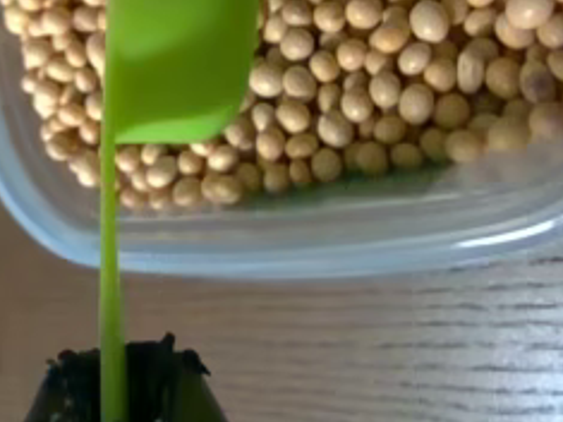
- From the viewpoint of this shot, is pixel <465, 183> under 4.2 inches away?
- no
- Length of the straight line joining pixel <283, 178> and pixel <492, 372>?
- 3.5 inches
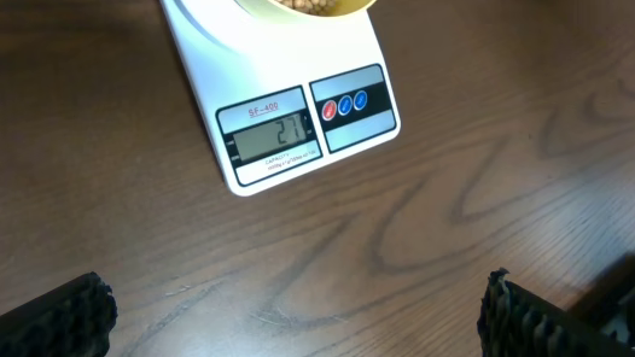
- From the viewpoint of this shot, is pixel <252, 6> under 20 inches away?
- yes
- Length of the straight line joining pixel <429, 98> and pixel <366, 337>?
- 8.4 inches
